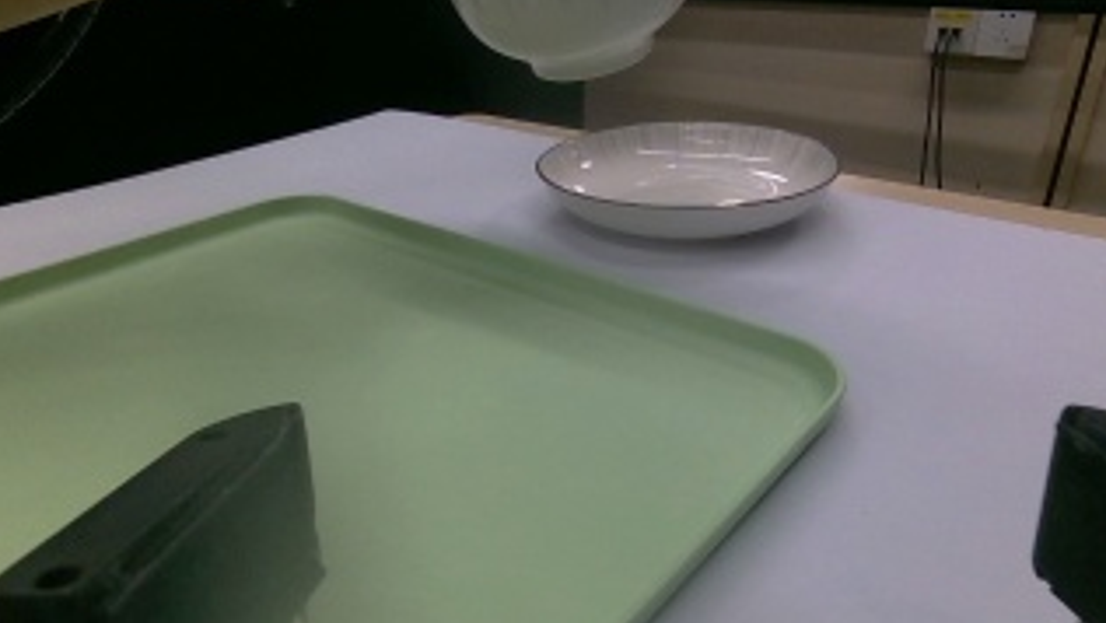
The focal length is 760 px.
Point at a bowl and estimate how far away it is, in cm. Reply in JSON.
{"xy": [568, 15], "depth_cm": 31.0}
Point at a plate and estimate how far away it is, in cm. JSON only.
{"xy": [663, 180], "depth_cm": 50.7}
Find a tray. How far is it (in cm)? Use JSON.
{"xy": [561, 421], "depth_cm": 27.7}
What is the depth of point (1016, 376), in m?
0.298
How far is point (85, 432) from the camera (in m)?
0.282
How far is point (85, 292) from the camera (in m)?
0.386
